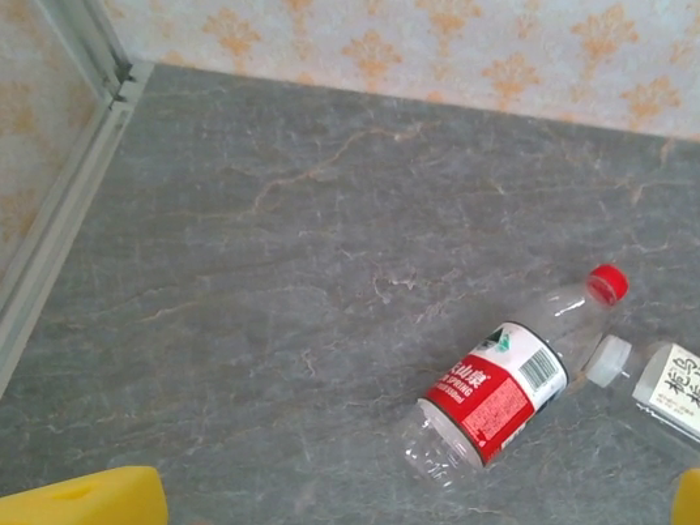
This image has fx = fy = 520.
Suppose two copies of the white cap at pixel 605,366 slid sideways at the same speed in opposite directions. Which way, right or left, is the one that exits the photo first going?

Right.

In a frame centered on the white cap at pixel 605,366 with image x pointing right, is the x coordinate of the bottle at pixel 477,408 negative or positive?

Negative.

